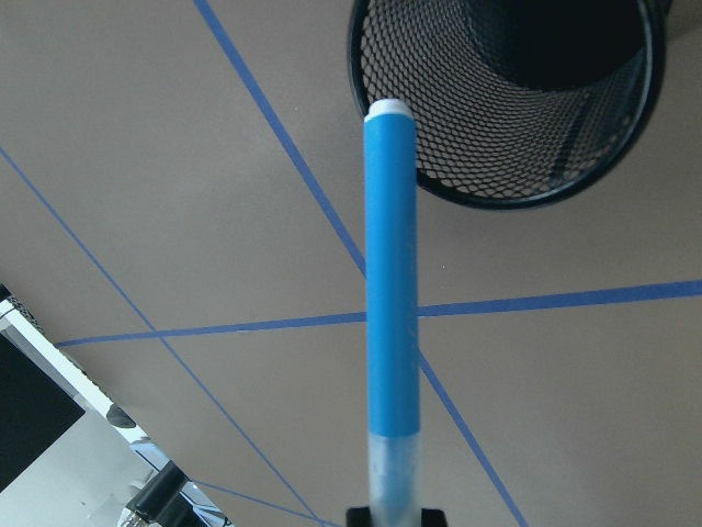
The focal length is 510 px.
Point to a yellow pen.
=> not in view
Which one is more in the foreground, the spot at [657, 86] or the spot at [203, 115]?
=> spot at [657, 86]
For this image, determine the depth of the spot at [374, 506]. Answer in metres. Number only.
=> 0.148
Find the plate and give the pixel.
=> not found
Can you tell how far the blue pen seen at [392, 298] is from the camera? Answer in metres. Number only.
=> 0.142
